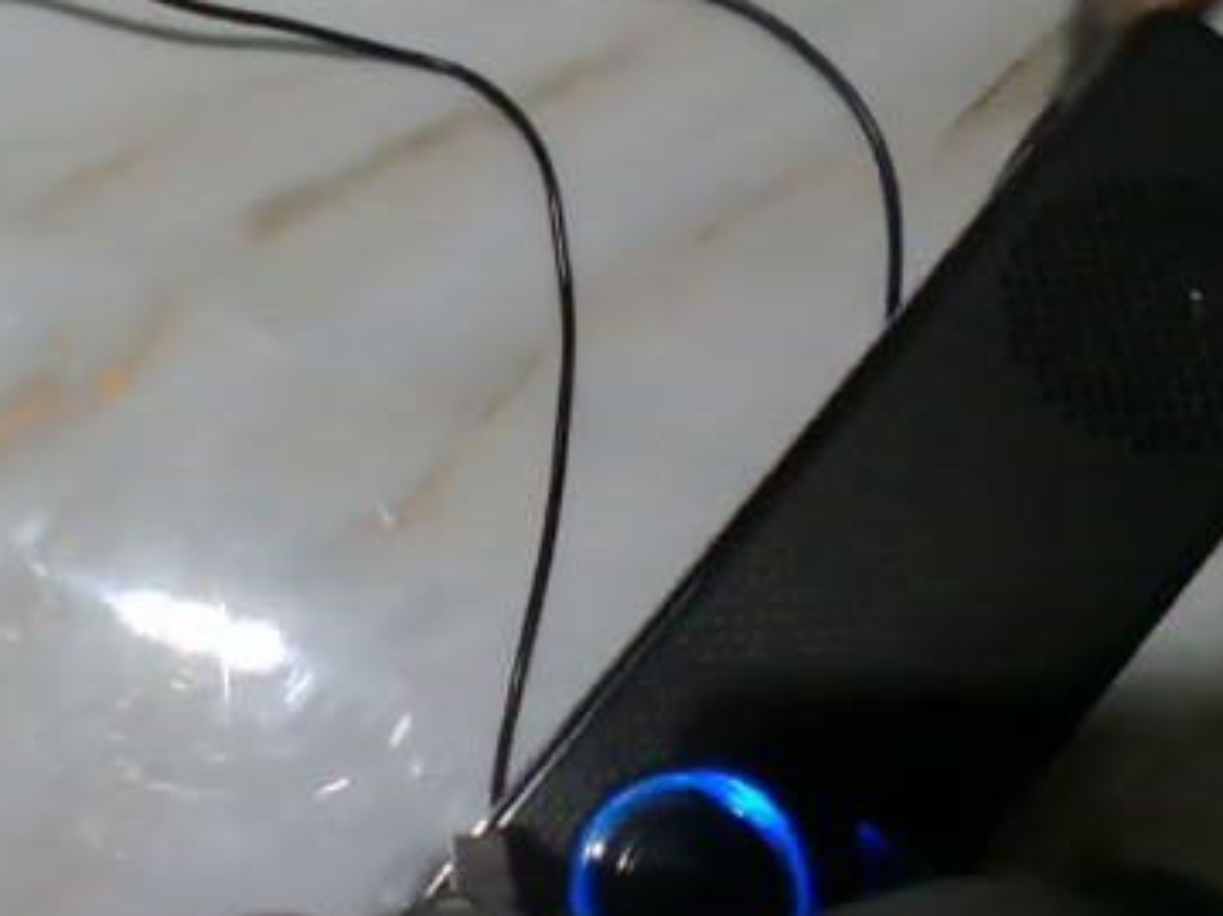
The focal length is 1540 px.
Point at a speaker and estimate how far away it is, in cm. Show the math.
Pixel: (897, 635)
Opposite edges: (827, 407), (1134, 651)
Span in pixels = √((1134 − 827)² + (651 − 407)²) = 392 px
True span ≈ 5.7 cm
Distance = focal length × true span ÷ span in pixels = 1540 × 5.7 ÷ 392 = 22.4 cm
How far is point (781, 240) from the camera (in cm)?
30.1
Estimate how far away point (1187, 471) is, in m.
0.238
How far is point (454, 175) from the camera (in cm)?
30.3
